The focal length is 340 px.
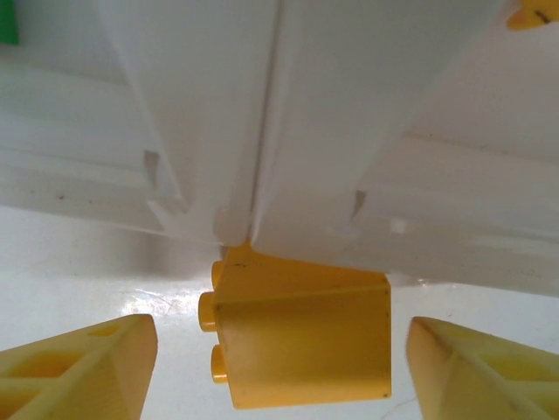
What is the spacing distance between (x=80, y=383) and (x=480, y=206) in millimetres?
99

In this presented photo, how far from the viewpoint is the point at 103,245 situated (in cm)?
10.4

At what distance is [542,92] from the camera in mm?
86

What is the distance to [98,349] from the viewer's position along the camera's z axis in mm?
71

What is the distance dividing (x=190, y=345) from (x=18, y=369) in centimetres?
5.6

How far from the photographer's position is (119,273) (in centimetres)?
10.7

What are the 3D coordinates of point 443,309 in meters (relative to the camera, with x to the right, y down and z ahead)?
(0.054, 0.032, 0.110)

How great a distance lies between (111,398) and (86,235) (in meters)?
0.050

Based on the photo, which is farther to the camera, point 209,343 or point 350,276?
point 209,343

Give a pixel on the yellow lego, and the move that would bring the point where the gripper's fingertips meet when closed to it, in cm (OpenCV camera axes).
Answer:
[301,337], offset (0.4, -0.5, -1.7)

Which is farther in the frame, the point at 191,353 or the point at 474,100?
the point at 191,353

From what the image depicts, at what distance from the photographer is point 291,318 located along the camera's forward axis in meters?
0.075

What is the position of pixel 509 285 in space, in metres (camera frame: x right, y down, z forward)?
(0.073, 0.024, 0.106)

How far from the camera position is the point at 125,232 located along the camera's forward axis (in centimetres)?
10.2

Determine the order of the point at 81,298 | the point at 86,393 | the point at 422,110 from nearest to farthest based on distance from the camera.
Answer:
1. the point at 86,393
2. the point at 422,110
3. the point at 81,298

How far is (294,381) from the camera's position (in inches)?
3.15

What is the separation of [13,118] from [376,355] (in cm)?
10.8

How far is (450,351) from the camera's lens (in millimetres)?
73
